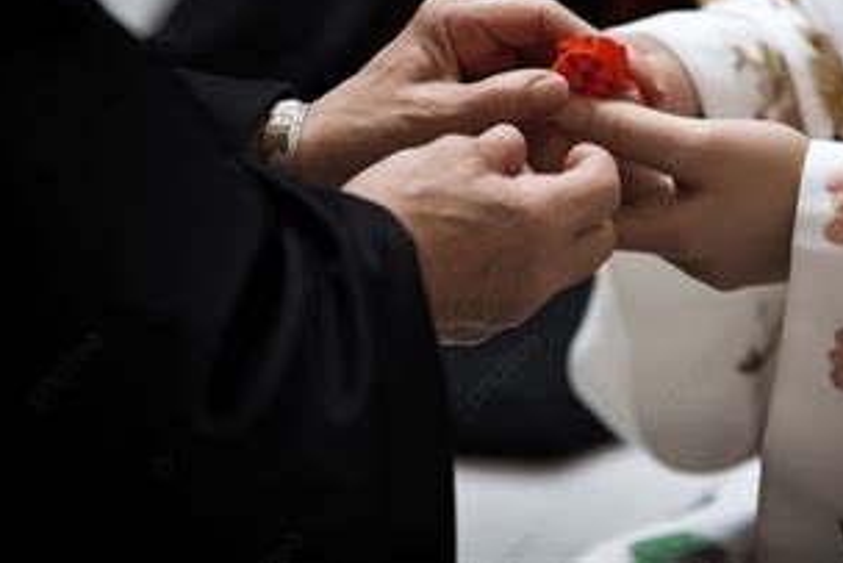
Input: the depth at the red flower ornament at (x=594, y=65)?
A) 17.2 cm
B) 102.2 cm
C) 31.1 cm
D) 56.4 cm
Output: B)
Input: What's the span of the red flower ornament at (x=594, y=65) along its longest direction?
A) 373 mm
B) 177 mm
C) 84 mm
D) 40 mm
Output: D)
